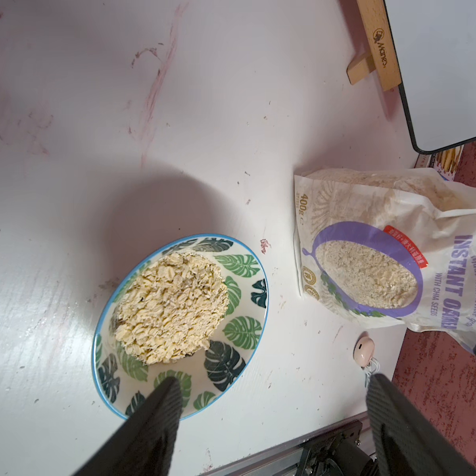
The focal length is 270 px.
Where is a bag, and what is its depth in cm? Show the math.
Position in the image: (424, 252)
Opposite edges: (404, 322), (432, 169)
Size in pixels = sqrt((432 - 404)^2 + (322 - 169)^2) = 156 px
Physical size: about 12.8 cm
Distance from the camera = focal length * physical size / size in pixels = 270 * 12.8 / 156 = 22.2 cm
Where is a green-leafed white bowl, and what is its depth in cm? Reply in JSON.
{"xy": [207, 372], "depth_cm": 21.0}
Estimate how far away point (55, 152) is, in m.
0.15
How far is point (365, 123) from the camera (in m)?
0.37
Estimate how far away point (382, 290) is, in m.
0.24
